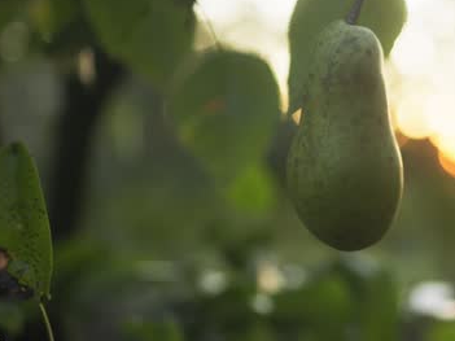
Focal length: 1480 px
From the look of it, the spot at (368, 161) is 64 cm from the camera.
The range from the camera to the green pear located at (345, 143) is 65 cm.
The distance between the lens and the green leaf located at (16, 219) is 66 cm.
In camera coordinates, the spot at (232, 106) has a depth of 93 cm.
Measured from the camera, the spot at (377, 200) is 64 cm away.
The 3D distance between the green pear located at (345, 143) and the green leaf located at (16, 219) comes to 15 cm.
Along the camera's viewing axis, the spot at (326, 161) is 64 cm out.
